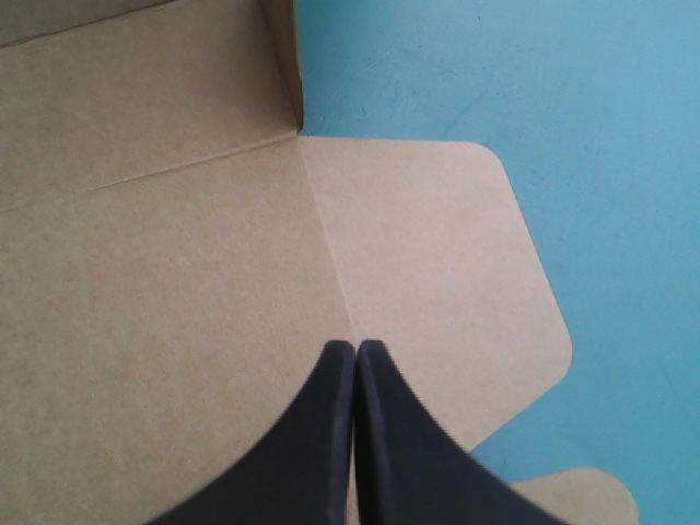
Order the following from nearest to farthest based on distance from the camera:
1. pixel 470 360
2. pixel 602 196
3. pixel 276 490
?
pixel 276 490, pixel 470 360, pixel 602 196

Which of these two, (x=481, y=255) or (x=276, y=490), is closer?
(x=276, y=490)

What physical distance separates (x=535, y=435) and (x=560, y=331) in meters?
0.067

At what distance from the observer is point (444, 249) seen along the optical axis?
351 mm

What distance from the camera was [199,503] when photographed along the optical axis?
6.2cm

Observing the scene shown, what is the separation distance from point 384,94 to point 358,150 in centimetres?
6.0

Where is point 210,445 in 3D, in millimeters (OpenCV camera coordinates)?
(-70, 106, 275)

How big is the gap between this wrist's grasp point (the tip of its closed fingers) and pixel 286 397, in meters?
0.181

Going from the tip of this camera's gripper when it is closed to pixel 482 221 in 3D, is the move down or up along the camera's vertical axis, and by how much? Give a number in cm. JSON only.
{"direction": "up", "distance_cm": 4.3}

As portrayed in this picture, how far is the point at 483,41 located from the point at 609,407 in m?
0.302

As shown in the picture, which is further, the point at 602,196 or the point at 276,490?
the point at 602,196

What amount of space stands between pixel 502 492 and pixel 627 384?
30.0 centimetres

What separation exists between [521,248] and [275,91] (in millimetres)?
207

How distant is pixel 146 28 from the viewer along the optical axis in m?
0.409

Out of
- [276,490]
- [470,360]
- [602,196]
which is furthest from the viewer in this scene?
[602,196]

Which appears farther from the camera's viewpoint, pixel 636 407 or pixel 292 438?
pixel 636 407

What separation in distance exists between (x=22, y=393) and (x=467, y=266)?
25.9cm

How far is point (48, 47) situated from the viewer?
1.271 feet

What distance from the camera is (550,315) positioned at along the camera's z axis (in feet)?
1.110

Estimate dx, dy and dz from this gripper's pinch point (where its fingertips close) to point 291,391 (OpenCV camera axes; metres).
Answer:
(-0.032, 0.051, 0.171)

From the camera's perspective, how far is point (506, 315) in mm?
334

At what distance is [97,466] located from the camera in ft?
0.868

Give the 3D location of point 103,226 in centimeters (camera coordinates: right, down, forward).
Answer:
(-14.7, -0.6, 32.7)

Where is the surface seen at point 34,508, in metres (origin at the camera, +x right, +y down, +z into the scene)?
(-0.146, 0.126, 0.252)

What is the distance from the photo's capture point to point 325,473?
7.0 centimetres

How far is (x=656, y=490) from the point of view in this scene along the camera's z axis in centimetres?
29.5

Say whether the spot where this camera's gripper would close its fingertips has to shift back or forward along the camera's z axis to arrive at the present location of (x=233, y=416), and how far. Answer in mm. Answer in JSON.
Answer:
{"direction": "forward", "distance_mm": 162}
